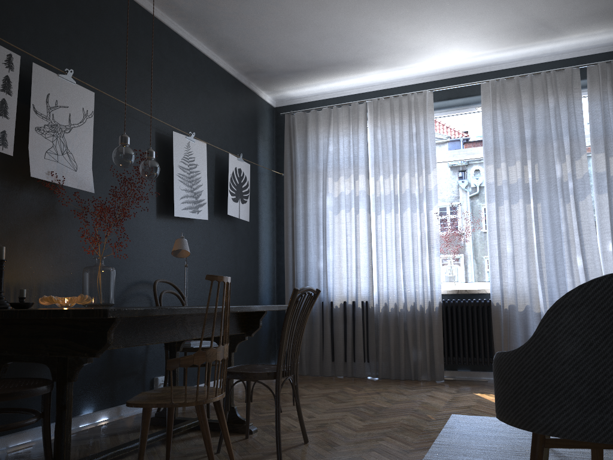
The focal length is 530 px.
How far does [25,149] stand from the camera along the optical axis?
9.69ft

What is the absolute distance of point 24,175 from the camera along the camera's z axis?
293 centimetres

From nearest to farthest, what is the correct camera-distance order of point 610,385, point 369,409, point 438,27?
point 610,385
point 369,409
point 438,27

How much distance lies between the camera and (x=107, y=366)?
343 cm

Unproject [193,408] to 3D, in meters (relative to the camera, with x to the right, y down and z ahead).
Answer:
(-0.80, 1.20, 3.76)

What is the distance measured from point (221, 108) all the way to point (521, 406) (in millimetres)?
4060

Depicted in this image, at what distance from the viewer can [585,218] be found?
14.8 feet

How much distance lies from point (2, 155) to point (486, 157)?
12.9 feet

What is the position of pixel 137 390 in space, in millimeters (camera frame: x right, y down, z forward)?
(-1171, 1055, 3676)

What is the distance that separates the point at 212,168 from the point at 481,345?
290 centimetres

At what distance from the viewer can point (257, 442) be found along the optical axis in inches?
111

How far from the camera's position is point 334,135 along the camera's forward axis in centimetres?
553

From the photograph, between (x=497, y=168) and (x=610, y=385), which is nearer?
(x=610, y=385)

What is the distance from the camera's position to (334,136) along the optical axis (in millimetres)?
5521

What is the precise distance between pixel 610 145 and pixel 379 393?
286 cm

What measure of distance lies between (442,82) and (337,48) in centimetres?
123

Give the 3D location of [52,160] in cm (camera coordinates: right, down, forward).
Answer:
(-143, -44, 299)

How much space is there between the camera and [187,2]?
401cm

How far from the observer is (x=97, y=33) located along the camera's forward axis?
11.5 ft

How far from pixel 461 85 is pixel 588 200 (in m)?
1.56

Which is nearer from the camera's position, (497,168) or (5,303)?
(5,303)

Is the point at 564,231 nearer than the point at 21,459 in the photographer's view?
No

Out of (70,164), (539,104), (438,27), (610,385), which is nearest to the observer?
(610,385)
